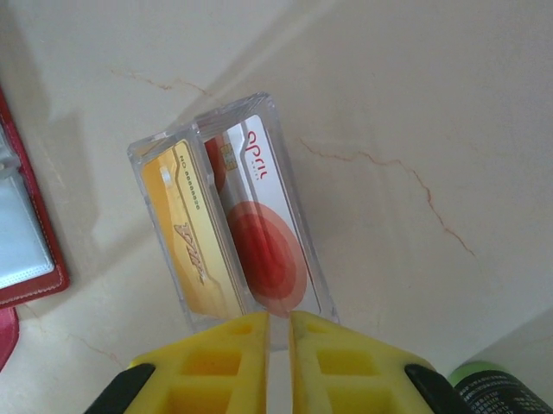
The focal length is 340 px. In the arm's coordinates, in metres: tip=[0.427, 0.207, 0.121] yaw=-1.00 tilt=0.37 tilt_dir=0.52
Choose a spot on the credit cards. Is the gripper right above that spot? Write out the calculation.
Credit cards: at (260, 249)
Going straight down, the gripper lands at: (276, 273)
Offset right in the picture ≈ -0.007 m
Offset up in the picture ≈ 0.009 m
Picture right, in the arm's axes = (cos(yaw), sin(yaw)) = (cos(-1.00), sin(-1.00)) = (0.540, -0.841)
Picture up, in the arm's axes = (-sin(yaw), cos(yaw)) = (0.841, 0.540)
Move = offset right × picture right + offset up × picture up = -0.007 × (0.540, -0.841) + 0.009 × (0.841, 0.540) = (0.004, 0.011) m
New position = tip + move = (0.427, 0.207) + (0.004, 0.011) = (0.431, 0.218) m
Length of the move = √(0.004² + 0.011²) = 0.012 m
Lined up (within 0.02 m)? 0.012 < 0.02, so yes
